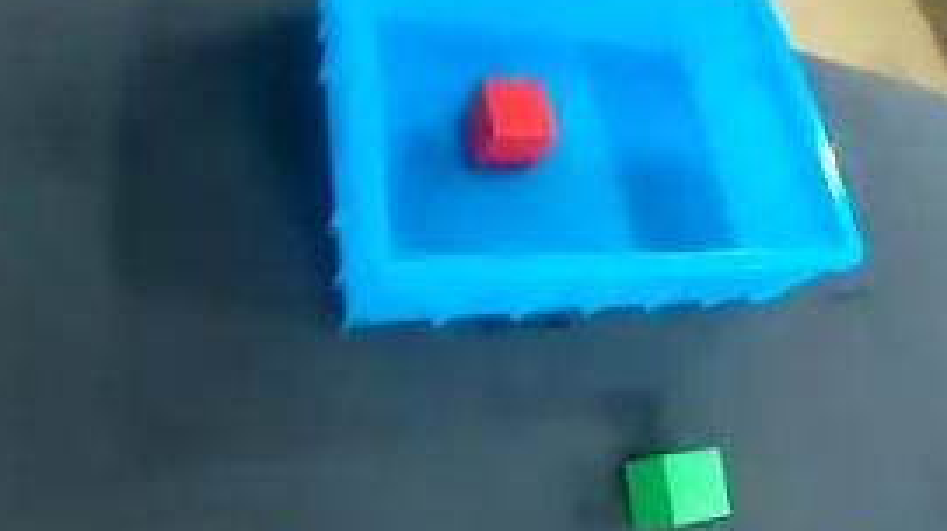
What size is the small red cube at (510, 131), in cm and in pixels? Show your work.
True size ≈ 3.8 cm
Opposite edges: (510, 78), (510, 165)
Apparent size = 165 - 78 = 87 px
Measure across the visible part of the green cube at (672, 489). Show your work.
True size ≈ 3.9 cm
Opposite edges: (631, 496), (724, 481)
Apparent size = √((724 - 631)² + (496 - 481)²) = 94 px
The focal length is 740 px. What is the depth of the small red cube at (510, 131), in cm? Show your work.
Distance = focal length × true size / apparent size = 740 × 3.8 / 87 = 32.3 cm
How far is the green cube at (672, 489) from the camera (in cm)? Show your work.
Distance = focal length × true size / apparent size = 740 × 3.9 / 94 = 30.7 cm
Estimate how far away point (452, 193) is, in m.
0.309
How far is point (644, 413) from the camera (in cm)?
32.1
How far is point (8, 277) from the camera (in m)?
0.214
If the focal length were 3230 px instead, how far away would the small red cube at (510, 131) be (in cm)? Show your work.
Distance = focal length × true size / apparent size = 3230 × 3.8 / 87 = 141.1 cm
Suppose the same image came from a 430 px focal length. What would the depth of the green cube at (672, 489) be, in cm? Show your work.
Distance = focal length × true size / apparent size = 430 × 3.9 / 94 = 17.8 cm
